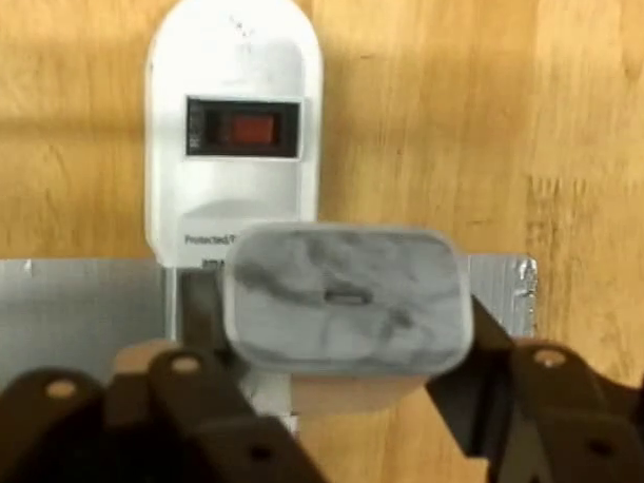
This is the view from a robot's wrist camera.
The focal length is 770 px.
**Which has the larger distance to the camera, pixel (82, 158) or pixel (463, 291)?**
Pixel (82, 158), I'd say.

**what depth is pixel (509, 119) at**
Depth: 28.2cm.

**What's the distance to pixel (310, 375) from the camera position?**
That's 13.2cm.

